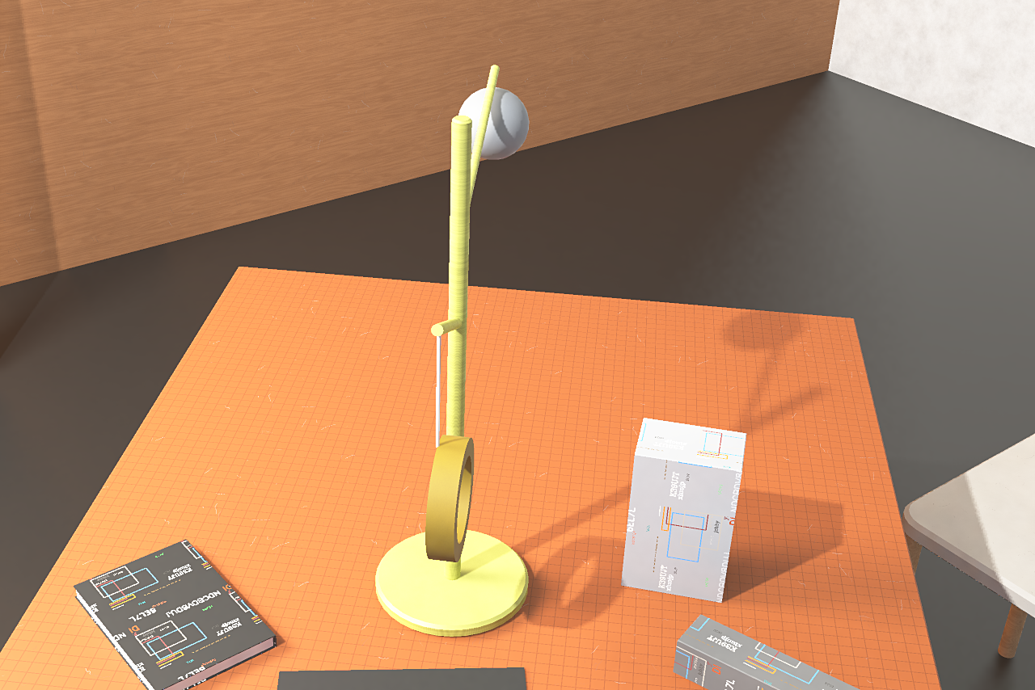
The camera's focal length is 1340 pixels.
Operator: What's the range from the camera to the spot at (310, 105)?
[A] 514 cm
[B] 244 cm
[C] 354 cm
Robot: [C]
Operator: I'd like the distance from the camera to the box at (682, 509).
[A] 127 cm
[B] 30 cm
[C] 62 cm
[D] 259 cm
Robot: [A]
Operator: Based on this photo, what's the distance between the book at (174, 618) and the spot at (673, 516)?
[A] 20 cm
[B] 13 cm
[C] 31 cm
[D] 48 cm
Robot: [D]
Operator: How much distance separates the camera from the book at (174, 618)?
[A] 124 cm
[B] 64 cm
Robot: [A]
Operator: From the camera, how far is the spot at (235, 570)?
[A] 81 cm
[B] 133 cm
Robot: [B]
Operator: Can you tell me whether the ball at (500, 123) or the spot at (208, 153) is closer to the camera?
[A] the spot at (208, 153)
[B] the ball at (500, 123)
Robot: [B]
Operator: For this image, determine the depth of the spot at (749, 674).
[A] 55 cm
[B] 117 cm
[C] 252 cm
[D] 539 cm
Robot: [B]
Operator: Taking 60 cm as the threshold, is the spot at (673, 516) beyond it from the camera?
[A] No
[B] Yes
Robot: [B]
